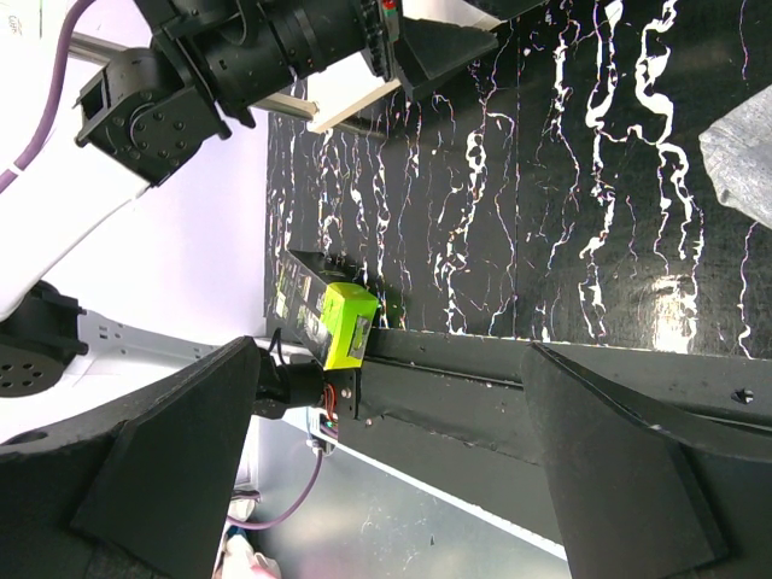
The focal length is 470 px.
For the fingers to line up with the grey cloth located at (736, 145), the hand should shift 205mm right.
